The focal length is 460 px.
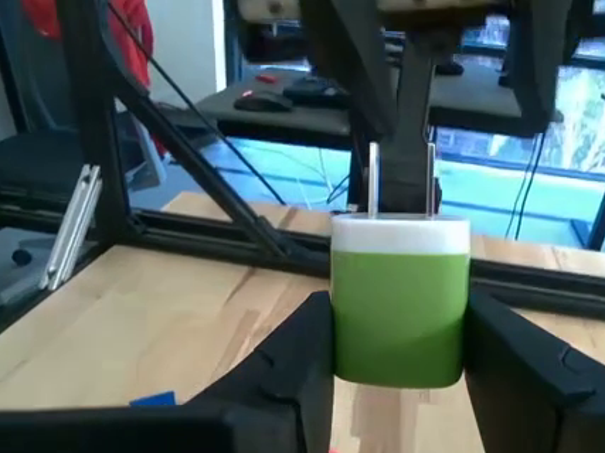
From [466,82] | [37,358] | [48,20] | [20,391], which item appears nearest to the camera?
[20,391]

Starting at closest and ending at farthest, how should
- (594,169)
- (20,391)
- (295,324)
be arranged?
(295,324) < (20,391) < (594,169)

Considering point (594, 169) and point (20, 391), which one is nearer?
point (20, 391)

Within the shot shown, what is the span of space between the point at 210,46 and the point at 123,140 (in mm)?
3038

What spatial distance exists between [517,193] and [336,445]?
310.4cm

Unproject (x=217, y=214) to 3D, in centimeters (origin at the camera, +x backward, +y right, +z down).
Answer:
(-70.2, -12.3, -1.8)

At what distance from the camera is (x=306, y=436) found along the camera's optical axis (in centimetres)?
6.9

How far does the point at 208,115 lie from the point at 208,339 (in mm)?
649

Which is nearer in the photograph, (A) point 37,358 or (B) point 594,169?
(A) point 37,358

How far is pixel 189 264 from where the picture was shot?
593 millimetres

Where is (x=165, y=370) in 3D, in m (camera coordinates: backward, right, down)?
(-0.434, -0.124, 0.131)

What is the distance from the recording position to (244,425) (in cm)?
4.3

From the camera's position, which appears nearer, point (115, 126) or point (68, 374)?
point (68, 374)

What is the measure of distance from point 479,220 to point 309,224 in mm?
2295

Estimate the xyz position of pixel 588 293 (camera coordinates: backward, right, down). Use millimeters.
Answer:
(-538, 364, 86)

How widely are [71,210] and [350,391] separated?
1.274 feet

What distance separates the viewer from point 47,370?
0.434m

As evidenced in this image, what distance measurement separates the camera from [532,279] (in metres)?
0.555

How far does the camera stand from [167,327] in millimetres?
487

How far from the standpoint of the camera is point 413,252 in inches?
3.56

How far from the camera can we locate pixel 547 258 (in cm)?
61.3

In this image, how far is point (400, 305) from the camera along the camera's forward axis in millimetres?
92

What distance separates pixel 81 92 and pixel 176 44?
3083 mm
